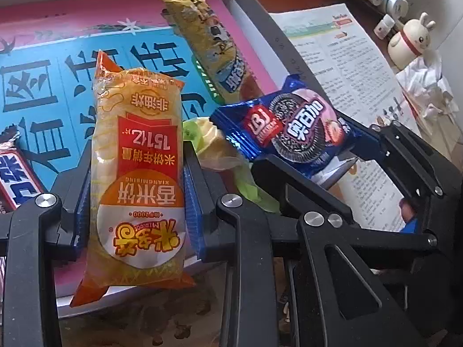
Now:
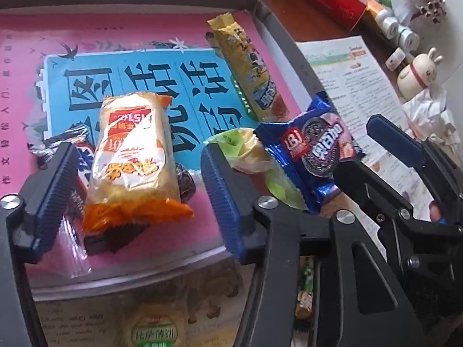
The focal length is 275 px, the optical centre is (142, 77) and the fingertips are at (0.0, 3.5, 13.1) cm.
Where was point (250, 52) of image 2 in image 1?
[212, 25]
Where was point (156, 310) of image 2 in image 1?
[104, 337]
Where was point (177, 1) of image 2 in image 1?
out of view
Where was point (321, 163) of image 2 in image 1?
[300, 144]
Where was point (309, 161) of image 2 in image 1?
[282, 144]
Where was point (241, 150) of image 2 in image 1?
[199, 145]
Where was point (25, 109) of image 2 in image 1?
out of view
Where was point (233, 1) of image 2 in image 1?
out of view
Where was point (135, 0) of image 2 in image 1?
out of view
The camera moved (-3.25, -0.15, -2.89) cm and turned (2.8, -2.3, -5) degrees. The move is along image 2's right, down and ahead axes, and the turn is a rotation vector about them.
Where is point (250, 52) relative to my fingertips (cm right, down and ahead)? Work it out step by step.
Same point in image 1: (212, 25)
Lens distortion: too large to triangulate
Depth by eye ≈ 20.9 cm
Right of the camera ≈ 8.8 cm
Down from the camera ≈ -2.0 cm
From the fingertips = (right, down, depth) - fingertips = (8.8, -2.0, 20.9) - (0.0, 3.5, 13.1) = (8.8, -5.5, 7.8) cm
Would closing now pinch that exact spot? no
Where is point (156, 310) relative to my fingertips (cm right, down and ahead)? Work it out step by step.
Same point in image 1: (104, 337)
Lens distortion: too large to triangulate
Depth by eye ≈ 10.8 cm
Right of the camera ≈ 0.8 cm
Down from the camera ≈ 12.5 cm
From the fingertips = (right, down, depth) - fingertips = (0.8, 12.5, 10.8) - (0.0, 3.5, 13.1) = (0.8, 9.0, -2.3) cm
Would closing now pinch that exact spot? no
